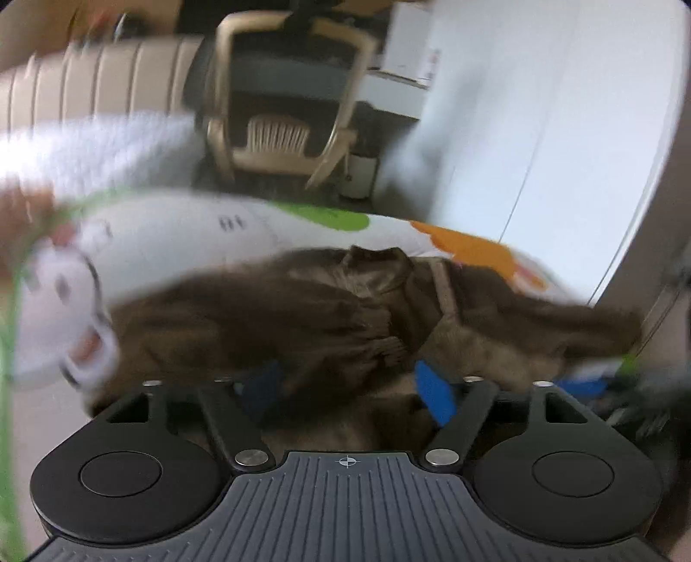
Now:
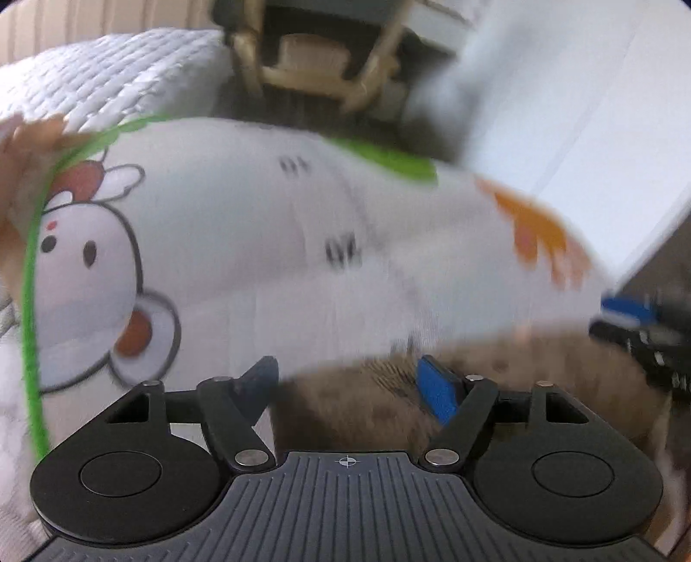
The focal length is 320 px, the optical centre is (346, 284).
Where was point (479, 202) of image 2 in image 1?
[416, 243]
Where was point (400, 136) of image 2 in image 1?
[374, 211]
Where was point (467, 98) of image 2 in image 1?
[430, 162]
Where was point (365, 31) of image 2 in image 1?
[324, 108]
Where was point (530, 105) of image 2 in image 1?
[486, 156]
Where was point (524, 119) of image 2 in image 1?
[483, 171]
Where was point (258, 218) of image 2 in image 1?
[186, 265]
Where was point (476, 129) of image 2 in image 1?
[440, 192]
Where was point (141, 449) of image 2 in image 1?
on the gripper
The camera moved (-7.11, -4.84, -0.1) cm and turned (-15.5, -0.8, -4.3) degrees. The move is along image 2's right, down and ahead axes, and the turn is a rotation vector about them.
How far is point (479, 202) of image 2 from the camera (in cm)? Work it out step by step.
In image 1: (416, 243)
Lens distortion: too large to triangulate
Depth by eye ≈ 39.6 cm
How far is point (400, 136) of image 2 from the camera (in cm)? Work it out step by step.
In image 1: (374, 211)
Lens distortion: too large to triangulate
Depth by eye ≈ 169.0 cm
